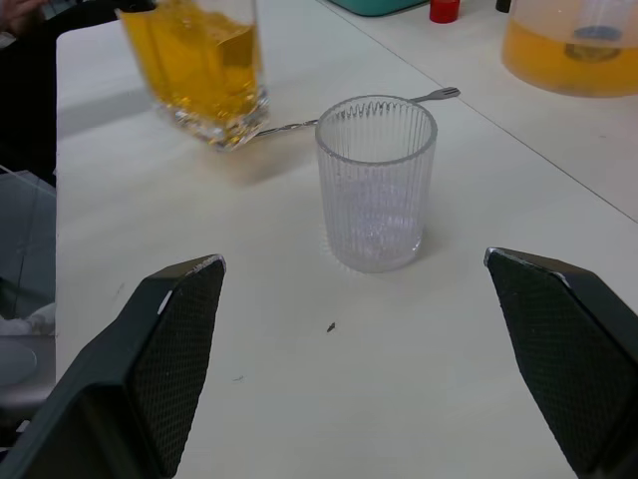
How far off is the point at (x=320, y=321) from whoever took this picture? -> 24.5 cm.
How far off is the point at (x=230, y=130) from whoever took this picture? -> 30.9 cm.
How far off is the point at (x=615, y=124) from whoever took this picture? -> 35.1 cm.
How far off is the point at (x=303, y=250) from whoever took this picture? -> 28.4 cm.
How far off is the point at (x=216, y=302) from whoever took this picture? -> 9.8 cm.
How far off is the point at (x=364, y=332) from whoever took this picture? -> 23.8 cm.
